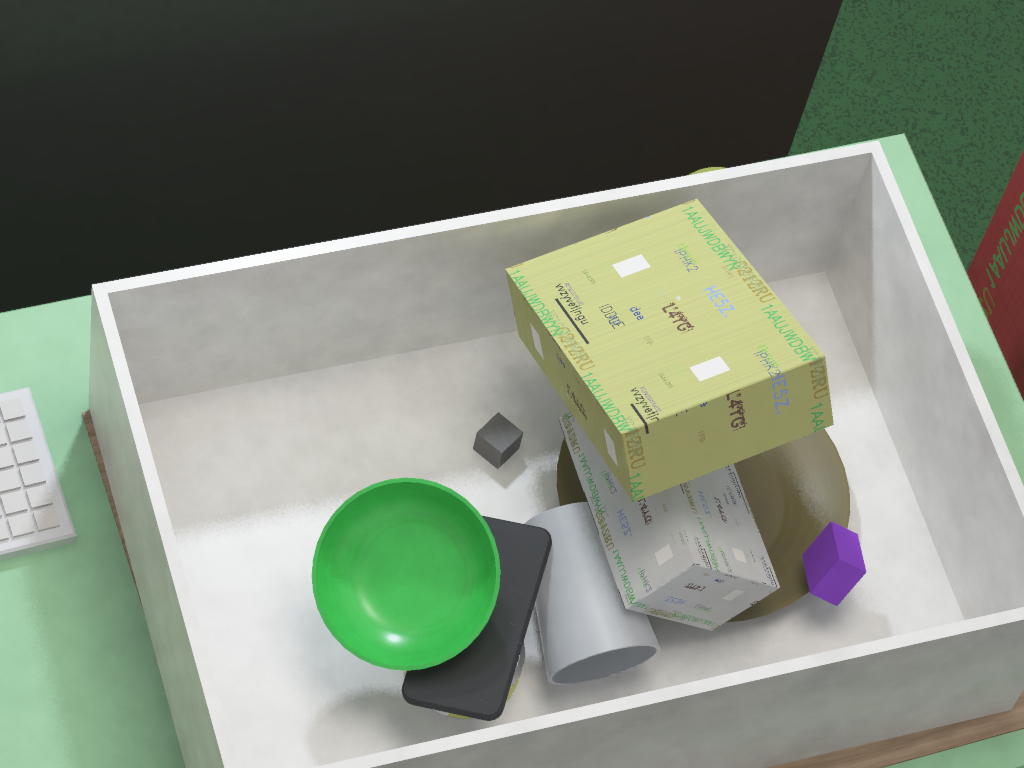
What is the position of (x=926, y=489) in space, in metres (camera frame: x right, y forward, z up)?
(0.313, 2.419, -0.080)

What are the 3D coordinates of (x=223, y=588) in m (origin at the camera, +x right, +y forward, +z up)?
(-0.210, 2.330, -0.149)

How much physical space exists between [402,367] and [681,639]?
30.2cm

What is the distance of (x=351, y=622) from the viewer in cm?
225.4

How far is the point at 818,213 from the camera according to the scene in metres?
2.45

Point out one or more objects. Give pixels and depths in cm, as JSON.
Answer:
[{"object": "box", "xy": [669, 349], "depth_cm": 221.9}, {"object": "cup", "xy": [585, 605], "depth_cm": 226.7}]

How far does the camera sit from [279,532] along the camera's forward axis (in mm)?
2359

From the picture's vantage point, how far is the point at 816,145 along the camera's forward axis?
12.409 ft

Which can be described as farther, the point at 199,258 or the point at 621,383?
the point at 199,258

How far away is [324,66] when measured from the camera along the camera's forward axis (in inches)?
100.97

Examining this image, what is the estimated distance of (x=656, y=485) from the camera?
7.202 feet

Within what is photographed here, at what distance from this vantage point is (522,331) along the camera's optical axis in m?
2.34

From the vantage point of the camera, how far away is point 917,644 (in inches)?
86.30

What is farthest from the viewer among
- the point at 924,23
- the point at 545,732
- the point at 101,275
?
the point at 924,23

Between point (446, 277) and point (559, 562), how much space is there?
0.24 meters

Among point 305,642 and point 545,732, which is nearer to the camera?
point 545,732

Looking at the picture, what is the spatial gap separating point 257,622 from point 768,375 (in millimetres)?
424

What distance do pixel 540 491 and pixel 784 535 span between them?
0.19 m
